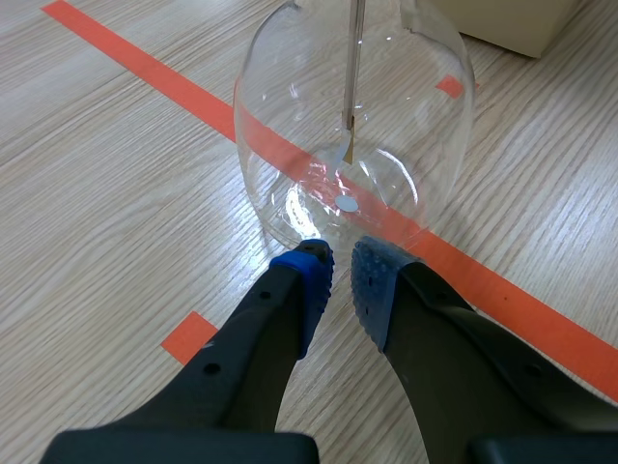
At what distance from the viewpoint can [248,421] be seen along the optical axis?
0.258ft

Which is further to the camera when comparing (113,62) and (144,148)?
(113,62)

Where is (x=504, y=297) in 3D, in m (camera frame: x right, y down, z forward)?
(0.084, 0.025, 0.165)

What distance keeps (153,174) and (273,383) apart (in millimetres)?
155

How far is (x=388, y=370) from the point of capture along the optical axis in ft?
0.495

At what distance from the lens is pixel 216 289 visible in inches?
6.82

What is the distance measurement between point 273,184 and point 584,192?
0.518 feet

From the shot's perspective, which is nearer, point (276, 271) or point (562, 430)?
point (562, 430)

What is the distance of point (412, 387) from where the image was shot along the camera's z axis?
0.383 ft

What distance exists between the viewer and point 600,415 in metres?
0.066

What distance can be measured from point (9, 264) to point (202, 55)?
0.588 feet

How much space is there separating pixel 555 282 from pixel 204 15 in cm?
30.0

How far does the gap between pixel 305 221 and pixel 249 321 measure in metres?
0.094

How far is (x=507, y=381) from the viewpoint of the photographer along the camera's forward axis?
7.5 centimetres

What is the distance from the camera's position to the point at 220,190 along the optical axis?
0.203 metres

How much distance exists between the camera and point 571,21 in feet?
0.860

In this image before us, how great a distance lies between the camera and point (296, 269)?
0.120 meters

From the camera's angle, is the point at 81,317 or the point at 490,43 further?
the point at 490,43

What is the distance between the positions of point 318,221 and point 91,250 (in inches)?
4.48

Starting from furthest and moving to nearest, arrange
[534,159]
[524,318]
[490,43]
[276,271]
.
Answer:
[490,43]
[534,159]
[524,318]
[276,271]

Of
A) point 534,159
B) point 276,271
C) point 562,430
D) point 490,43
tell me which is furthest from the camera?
point 490,43

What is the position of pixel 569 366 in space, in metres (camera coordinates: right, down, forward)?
(0.102, 0.050, 0.148)

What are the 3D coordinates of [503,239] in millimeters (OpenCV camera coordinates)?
(91, 0, 180)
